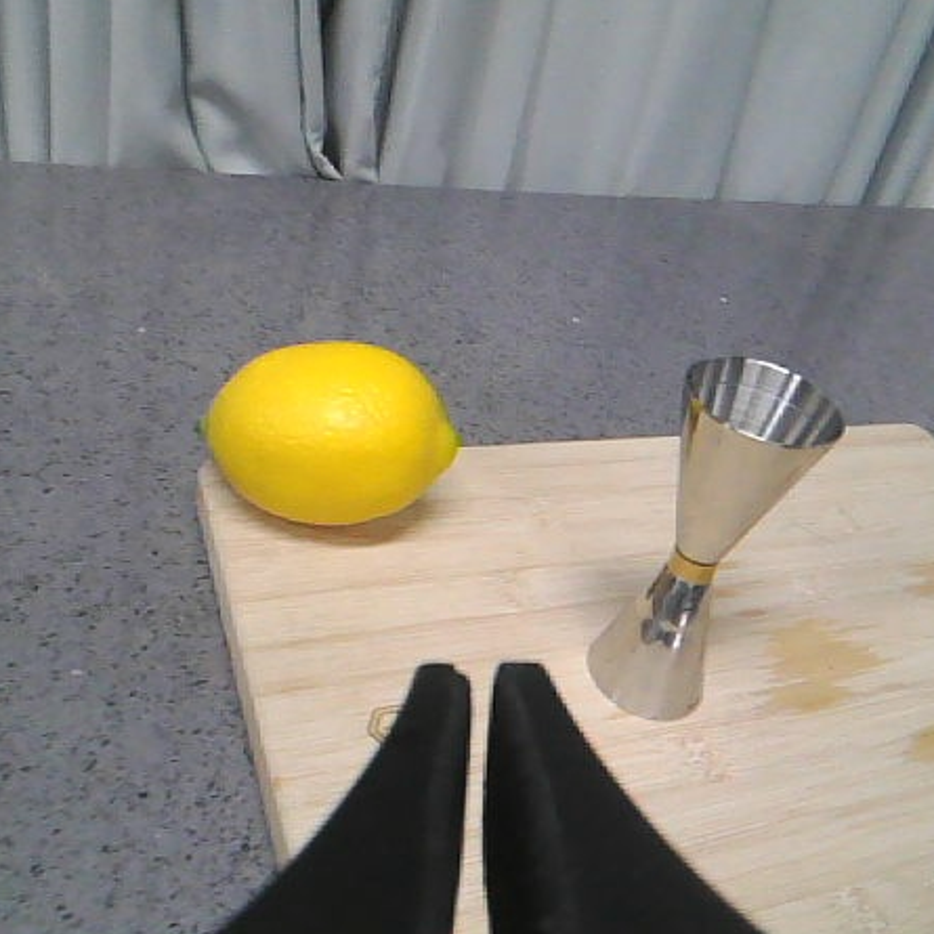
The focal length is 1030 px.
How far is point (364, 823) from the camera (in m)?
0.080
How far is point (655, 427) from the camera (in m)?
0.530
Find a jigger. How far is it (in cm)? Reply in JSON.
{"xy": [760, 422], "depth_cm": 31.0}
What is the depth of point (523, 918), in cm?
8.1
